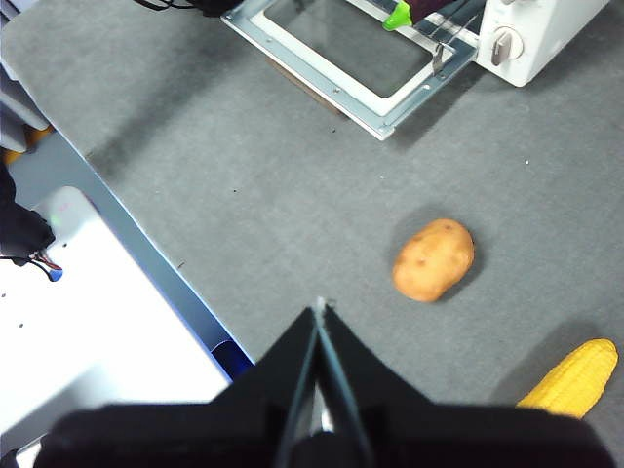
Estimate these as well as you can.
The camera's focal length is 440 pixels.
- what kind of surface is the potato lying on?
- a flat grey tabletop
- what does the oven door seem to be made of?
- it looks like a metal frame with a glass panel in it.
- Is the separation between pixel <542, 148> and the camera under 30 cm?
- No.
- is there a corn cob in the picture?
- yes, at the lower right
- The white platform at <89, 323> to the open door at <375, 119>, how far?
- About 39.9 cm.
- Which is farther out, pixel <331, 447> or the white platform at <89, 323>?
- The white platform at <89, 323>.
- how far is pixel <59, 396> from the table at <274, 195> in real life
- About 32.1 cm.
